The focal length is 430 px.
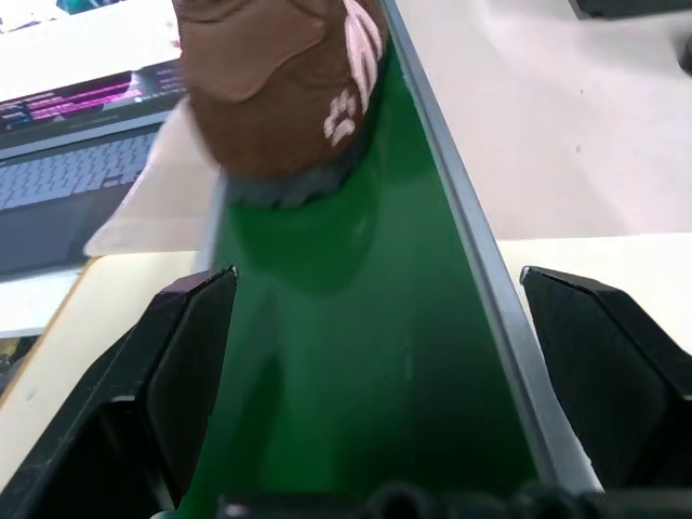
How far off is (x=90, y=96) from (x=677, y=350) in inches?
23.21

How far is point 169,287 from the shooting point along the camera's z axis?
8.1 centimetres

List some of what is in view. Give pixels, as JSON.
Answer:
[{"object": "green conveyor belt", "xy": [357, 357]}]

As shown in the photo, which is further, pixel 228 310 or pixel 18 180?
pixel 18 180

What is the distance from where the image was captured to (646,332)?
0.228 ft

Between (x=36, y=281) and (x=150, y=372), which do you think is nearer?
(x=150, y=372)

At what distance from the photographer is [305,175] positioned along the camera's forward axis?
0.150 metres

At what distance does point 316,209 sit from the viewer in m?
0.155

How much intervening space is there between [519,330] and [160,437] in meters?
0.083

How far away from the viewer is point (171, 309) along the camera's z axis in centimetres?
7.3

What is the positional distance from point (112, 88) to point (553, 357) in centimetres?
56.0

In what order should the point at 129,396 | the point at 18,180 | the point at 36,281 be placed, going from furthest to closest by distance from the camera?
1. the point at 18,180
2. the point at 36,281
3. the point at 129,396

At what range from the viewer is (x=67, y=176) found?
0.441 m

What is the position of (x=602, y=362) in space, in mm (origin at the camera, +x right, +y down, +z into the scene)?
(45, 18, 74)

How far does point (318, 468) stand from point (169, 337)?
52mm

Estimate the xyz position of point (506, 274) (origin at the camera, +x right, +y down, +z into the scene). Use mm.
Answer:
(44, 4, 115)

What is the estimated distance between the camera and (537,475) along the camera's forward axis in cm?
8.9

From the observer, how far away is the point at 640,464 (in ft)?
0.216
